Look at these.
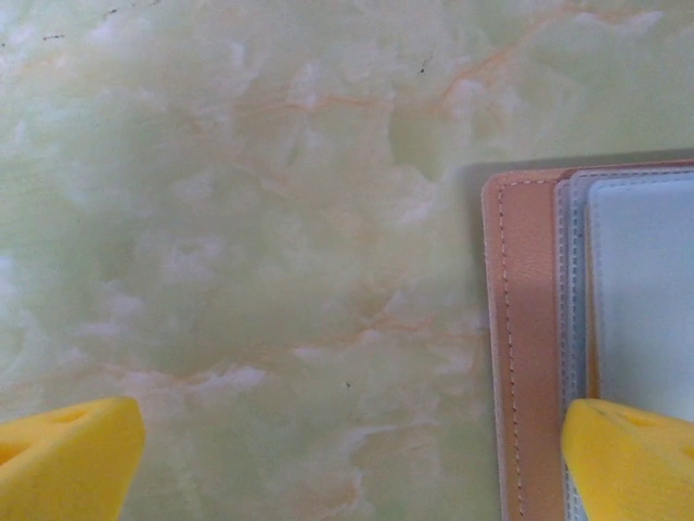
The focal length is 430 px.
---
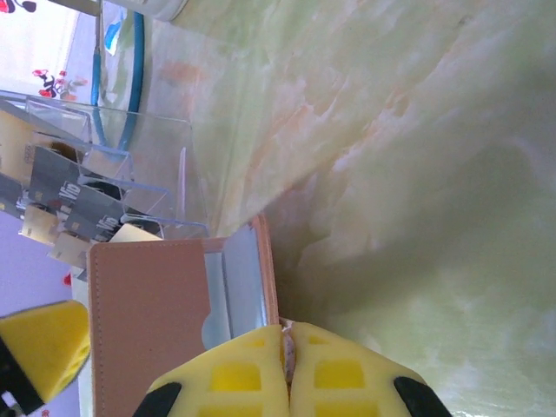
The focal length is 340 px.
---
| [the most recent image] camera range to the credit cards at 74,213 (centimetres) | 23.7 |
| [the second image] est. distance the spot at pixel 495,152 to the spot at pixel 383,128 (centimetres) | 4.0 |
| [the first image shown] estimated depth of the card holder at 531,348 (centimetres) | 9.5 |
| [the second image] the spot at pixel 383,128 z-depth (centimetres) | 12.6 |
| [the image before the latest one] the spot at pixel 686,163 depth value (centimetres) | 10.3 |
